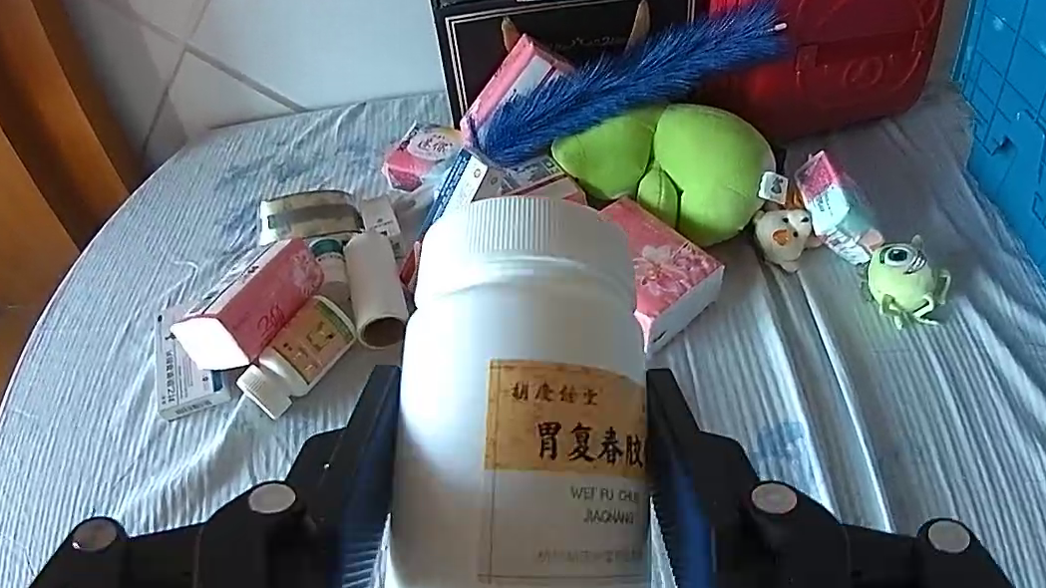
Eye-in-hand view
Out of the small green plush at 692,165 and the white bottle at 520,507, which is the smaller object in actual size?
white bottle
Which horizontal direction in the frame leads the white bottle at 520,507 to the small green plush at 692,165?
right
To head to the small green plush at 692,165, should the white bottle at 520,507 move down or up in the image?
up
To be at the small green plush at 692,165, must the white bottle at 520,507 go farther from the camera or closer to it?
farther
